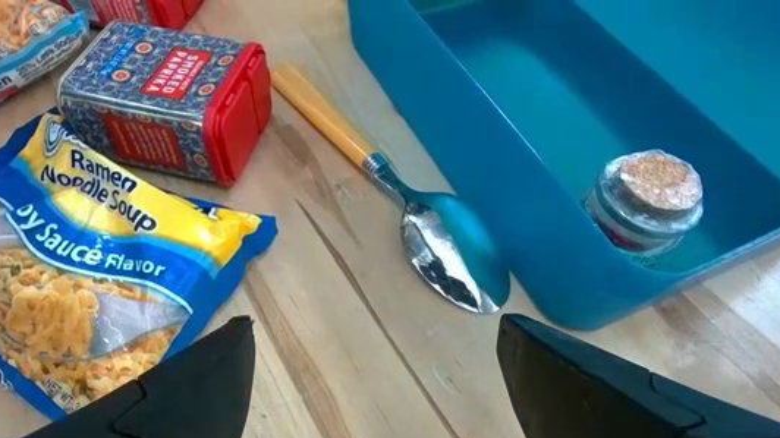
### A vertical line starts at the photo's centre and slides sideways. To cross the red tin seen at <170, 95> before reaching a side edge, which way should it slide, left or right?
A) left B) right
A

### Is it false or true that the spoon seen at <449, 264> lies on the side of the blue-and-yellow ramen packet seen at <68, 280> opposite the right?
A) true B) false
B

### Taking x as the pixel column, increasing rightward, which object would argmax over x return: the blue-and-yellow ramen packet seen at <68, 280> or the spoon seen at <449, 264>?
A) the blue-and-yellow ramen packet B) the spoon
B

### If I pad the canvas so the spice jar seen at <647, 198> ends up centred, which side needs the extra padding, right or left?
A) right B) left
A

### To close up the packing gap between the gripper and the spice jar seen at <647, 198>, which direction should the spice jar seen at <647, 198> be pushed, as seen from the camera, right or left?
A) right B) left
B

